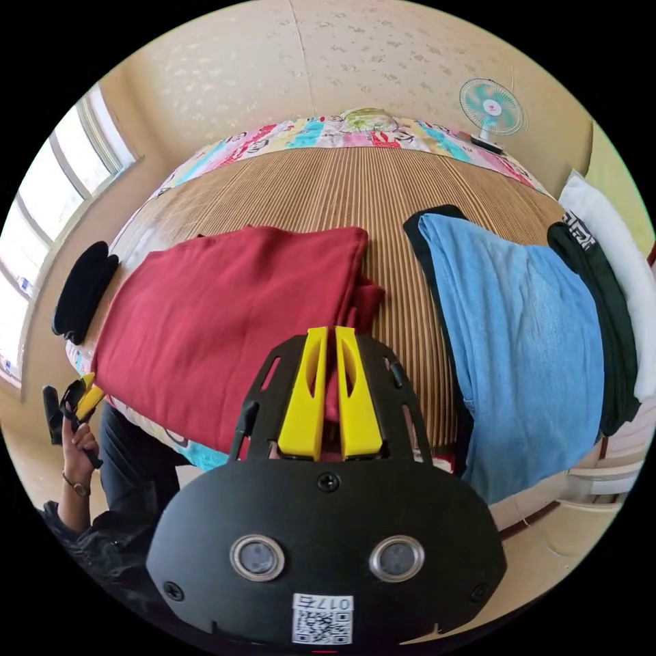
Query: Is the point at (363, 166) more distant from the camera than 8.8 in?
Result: Yes
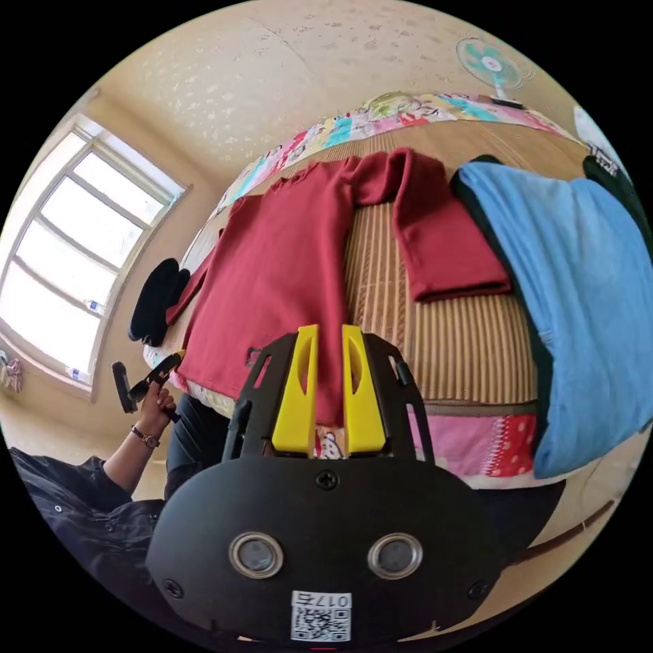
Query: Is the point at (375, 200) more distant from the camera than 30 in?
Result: No
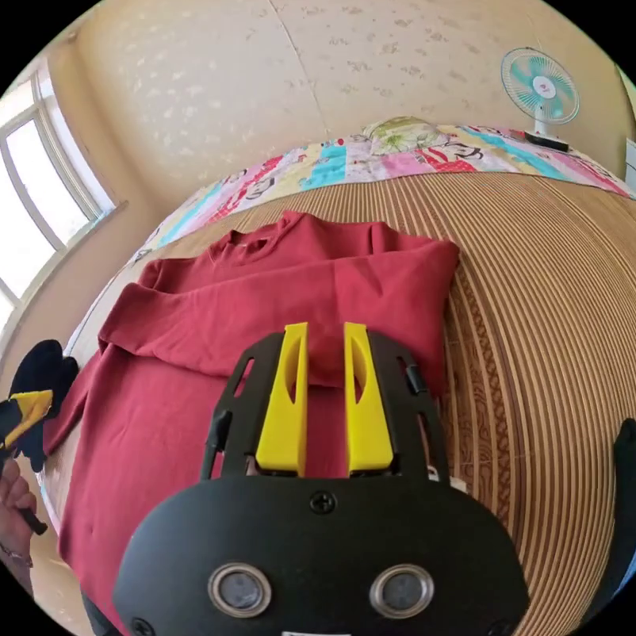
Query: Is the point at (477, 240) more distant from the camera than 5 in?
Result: Yes
